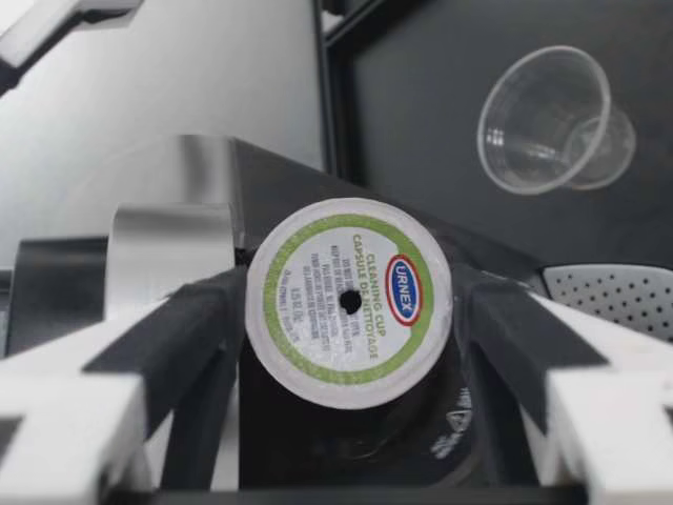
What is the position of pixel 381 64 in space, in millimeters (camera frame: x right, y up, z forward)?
(22, 176, 637)

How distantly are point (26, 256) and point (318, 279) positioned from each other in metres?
0.125

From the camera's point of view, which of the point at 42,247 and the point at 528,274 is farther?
the point at 528,274

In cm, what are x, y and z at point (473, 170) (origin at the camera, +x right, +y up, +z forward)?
(9.2, 6.2, 53.3)

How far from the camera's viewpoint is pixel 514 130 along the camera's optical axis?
442 mm

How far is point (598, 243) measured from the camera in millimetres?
443

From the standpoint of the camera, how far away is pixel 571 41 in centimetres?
48.0

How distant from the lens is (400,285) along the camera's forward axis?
0.426 ft

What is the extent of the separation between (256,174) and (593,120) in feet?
0.873

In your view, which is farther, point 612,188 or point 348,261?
point 612,188

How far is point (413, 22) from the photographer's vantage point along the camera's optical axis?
61.1cm

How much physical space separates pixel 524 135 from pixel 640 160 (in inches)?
2.96

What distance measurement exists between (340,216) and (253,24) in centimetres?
59.9

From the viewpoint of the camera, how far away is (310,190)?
0.316 meters

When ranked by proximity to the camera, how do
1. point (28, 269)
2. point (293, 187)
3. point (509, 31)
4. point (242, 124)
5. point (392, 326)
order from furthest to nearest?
point (242, 124) > point (509, 31) > point (293, 187) > point (28, 269) > point (392, 326)

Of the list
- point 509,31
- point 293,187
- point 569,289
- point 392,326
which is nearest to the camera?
point 392,326

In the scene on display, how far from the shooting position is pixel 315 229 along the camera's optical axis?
0.132 metres

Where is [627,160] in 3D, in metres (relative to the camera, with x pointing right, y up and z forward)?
(0.175, 0.058, 0.434)

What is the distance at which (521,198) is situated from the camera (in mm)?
495

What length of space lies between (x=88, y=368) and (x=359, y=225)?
2.78 inches

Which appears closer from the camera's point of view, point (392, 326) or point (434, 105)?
point (392, 326)

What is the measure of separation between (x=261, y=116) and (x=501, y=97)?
11.61 inches

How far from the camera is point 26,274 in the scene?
0.678 feet
